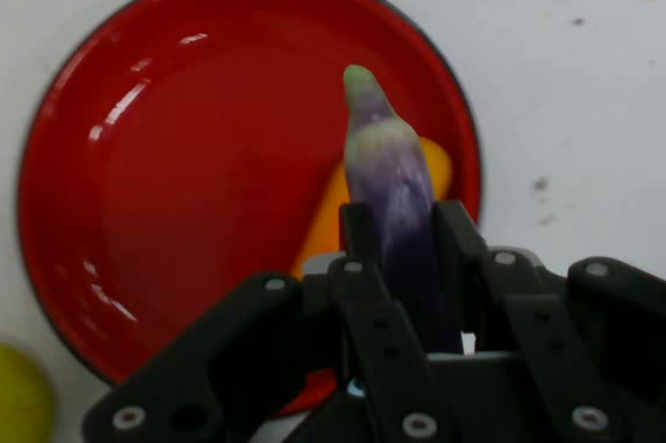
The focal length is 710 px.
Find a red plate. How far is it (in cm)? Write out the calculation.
Pixel: (185, 173)
Opposite edges: (20, 239), (435, 48)
Span in pixels = √((435 - 20)² + (239 - 48)²) = 457 px
Actual span ≈ 22.7 cm
Depth = focal length × actual span / span in pixels = 710 × 22.7 / 457 = 35.3 cm
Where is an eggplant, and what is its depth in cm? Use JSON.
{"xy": [388, 183], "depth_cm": 19.0}
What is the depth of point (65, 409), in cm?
35.2
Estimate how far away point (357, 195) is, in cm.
19.6
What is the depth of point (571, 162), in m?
0.369
